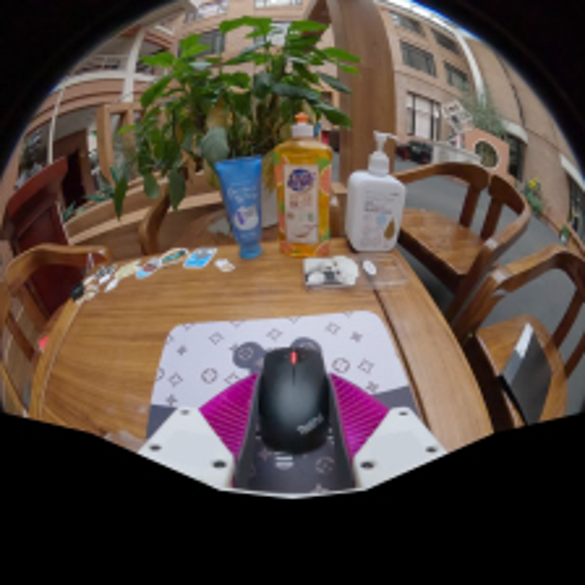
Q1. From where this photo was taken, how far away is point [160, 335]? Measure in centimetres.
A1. 24.9 centimetres.

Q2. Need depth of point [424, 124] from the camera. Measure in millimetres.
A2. 4872 millimetres.

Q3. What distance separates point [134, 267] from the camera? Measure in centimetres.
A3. 37.6 centimetres.

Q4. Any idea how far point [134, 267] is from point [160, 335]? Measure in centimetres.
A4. 22.4 centimetres.

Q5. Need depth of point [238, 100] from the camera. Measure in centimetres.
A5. 56.9 centimetres.

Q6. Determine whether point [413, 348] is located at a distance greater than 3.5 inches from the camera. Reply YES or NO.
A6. YES.

